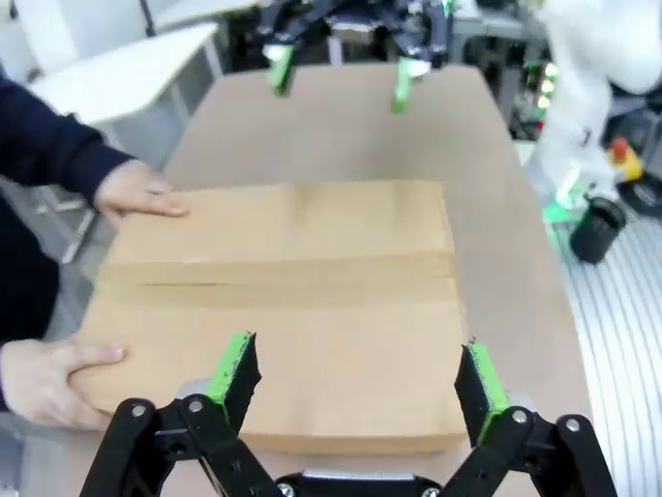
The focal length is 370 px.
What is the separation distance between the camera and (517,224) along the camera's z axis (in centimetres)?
43.4

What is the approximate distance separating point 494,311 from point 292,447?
246 mm

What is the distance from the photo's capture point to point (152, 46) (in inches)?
37.44

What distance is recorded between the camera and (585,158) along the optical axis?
530mm

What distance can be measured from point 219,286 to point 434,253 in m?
0.195

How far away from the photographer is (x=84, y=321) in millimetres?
330

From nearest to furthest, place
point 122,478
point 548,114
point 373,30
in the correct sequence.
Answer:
1. point 122,478
2. point 373,30
3. point 548,114

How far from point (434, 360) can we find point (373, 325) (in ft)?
0.183

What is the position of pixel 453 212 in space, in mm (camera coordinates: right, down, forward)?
(146, -70, 456)

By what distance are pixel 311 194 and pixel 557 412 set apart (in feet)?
1.071

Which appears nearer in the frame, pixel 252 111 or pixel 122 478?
pixel 122 478

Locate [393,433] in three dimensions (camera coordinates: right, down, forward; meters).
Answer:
(0.039, 0.117, 0.245)

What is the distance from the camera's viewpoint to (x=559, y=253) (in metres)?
0.554

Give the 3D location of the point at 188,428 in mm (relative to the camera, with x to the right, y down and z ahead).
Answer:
(-40, 43, 89)

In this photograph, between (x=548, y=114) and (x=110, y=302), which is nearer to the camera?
(x=110, y=302)

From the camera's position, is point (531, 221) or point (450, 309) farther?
point (531, 221)

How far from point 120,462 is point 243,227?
30.4 centimetres

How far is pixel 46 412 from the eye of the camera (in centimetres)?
24.9

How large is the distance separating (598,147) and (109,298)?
765mm

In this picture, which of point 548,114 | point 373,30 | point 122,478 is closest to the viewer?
point 122,478

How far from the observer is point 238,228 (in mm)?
359

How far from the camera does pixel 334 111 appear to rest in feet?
1.980

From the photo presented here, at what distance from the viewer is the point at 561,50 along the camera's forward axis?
428 millimetres
